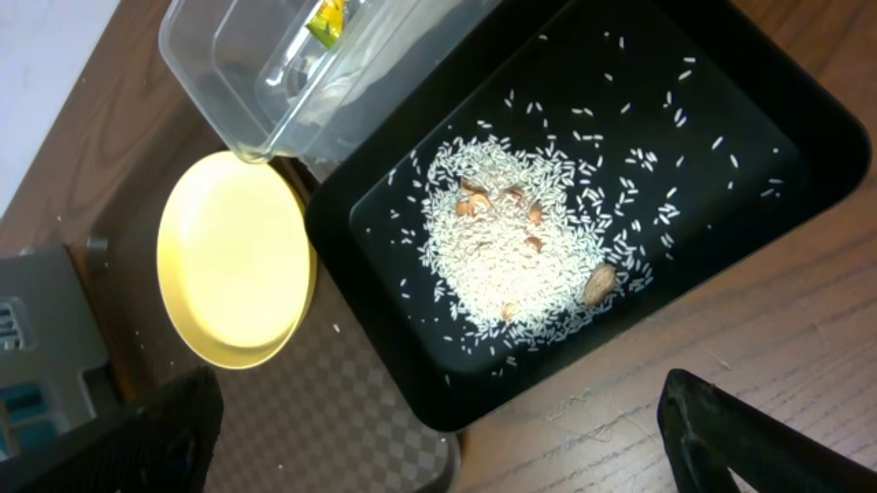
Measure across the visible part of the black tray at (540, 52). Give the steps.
Actual span ≈ 27.8 cm
Opposite edges: (346, 297), (769, 42)
Apparent span = sqrt((769 - 346)^2 + (297 - 42)^2) = 494 px
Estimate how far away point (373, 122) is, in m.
0.329
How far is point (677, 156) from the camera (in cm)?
25.2
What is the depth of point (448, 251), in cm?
31.3
